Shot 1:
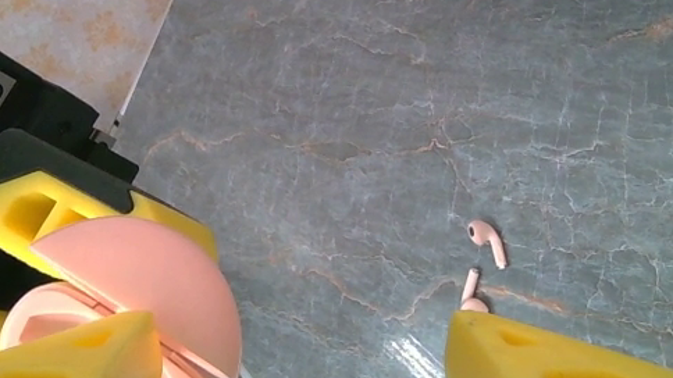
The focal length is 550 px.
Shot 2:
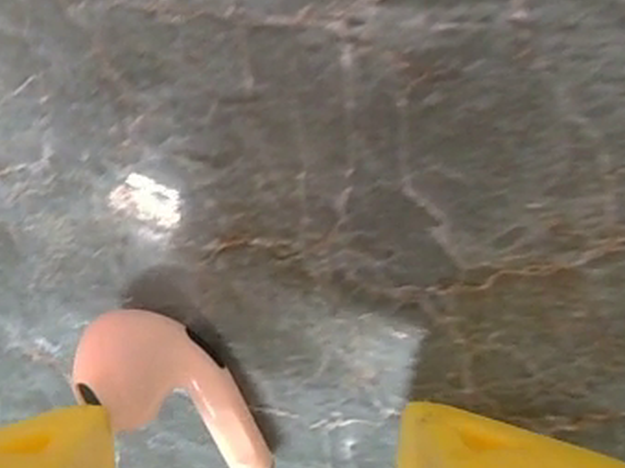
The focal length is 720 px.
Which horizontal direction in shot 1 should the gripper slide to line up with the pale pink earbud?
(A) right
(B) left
A
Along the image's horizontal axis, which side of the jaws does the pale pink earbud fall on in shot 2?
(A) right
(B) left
B
